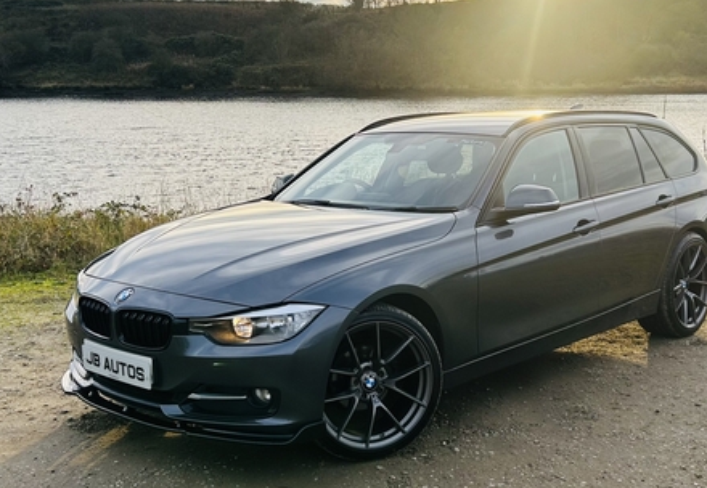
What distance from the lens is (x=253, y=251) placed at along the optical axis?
404 centimetres

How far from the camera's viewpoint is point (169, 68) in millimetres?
79035

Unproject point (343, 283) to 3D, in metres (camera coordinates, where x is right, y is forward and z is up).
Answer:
(-0.05, 3.74, -0.18)

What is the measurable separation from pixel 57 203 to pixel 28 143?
23.6 meters

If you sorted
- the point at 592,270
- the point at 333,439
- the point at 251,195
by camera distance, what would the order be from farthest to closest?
the point at 251,195
the point at 592,270
the point at 333,439

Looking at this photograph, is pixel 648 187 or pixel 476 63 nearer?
pixel 648 187

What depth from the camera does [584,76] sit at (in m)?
62.0

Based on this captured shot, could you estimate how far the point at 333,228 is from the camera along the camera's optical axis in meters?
4.30

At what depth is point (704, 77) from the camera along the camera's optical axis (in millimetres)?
62545

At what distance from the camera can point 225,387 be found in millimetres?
3567

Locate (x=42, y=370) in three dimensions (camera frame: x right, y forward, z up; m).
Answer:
(-2.15, 5.67, -0.87)

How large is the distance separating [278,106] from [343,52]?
13920 mm

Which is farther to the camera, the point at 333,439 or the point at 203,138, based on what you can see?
the point at 203,138

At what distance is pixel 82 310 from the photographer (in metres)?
4.10

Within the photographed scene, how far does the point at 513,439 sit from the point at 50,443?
247 centimetres

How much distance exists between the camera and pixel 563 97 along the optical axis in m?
55.8

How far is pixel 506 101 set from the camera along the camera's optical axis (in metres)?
48.2

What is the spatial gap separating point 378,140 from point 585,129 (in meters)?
1.38

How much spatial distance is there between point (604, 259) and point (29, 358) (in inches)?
162

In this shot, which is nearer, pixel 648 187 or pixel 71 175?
pixel 648 187

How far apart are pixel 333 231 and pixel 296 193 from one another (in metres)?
1.18

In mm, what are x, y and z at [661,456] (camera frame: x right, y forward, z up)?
(1559, 4017, -1079)

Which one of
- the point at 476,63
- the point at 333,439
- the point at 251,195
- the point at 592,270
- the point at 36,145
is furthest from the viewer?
the point at 476,63
